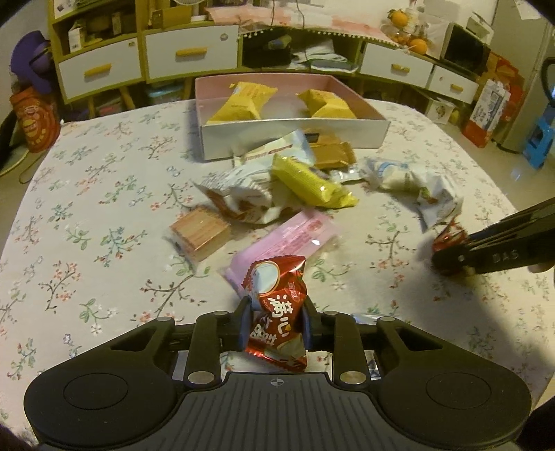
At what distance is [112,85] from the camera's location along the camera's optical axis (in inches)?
29.67

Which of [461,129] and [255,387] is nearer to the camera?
[255,387]

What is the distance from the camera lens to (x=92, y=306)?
0.555 feet

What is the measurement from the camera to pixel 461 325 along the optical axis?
0.18 metres

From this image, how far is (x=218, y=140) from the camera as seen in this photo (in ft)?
0.89

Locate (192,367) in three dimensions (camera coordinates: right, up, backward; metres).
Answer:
(-0.025, -0.036, -0.065)

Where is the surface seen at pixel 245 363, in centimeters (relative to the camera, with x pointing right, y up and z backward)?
(-2.2, -8.4, -16.2)

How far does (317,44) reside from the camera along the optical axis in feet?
3.01

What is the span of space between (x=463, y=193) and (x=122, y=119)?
0.57 meters

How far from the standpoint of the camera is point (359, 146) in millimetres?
332

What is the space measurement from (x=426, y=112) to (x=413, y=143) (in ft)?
4.11

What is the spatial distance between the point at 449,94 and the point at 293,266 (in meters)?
1.68

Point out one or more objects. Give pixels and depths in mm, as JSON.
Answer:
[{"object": "tabletop", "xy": [104, 208], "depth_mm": 233}, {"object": "box", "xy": [295, 125], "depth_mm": 281}, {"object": "brown wafer block", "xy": [199, 232], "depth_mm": 201}, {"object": "red snack packet", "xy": [278, 312], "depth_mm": 123}]

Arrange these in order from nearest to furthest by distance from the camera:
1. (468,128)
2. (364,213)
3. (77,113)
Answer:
1. (364,213)
2. (77,113)
3. (468,128)

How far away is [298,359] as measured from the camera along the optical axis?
13.1 cm

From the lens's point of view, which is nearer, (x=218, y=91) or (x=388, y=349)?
(x=388, y=349)

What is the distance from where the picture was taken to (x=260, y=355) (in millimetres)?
128

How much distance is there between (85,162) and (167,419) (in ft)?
1.22
